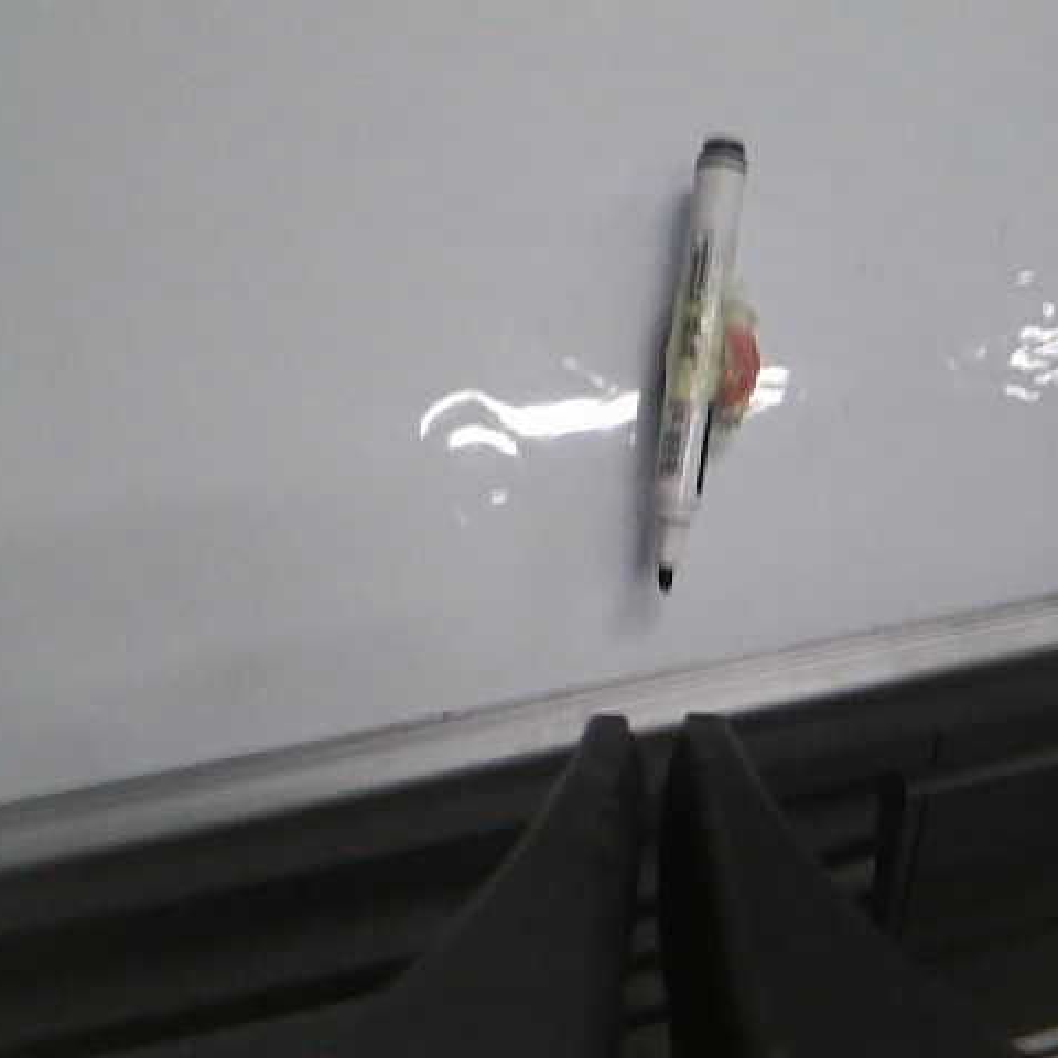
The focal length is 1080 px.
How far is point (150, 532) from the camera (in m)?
0.298
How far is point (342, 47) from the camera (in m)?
0.310
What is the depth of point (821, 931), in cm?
7.5
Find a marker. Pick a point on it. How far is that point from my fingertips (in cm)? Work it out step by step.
Where the fingertips would meet: at (652, 794), depth: about 11.6 cm
Marker: at (721, 170), depth: about 32.0 cm
Ahead = object depth - fingertip depth = 32.0 - 11.6 = 20.4 cm
Right of the fingertips: about 2.0 cm
Down from the fingertips: about -12.5 cm
Distance = sqrt(ahead^2 + right^2 + down^2) = sqrt(20.4^2 + 2.0^2 + (-12.5)^2) = 24.0 cm
